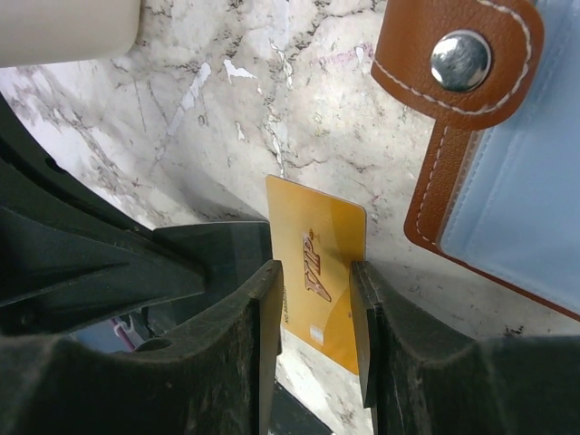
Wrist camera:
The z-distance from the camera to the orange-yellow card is sixteen centimetres.
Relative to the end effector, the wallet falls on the right.
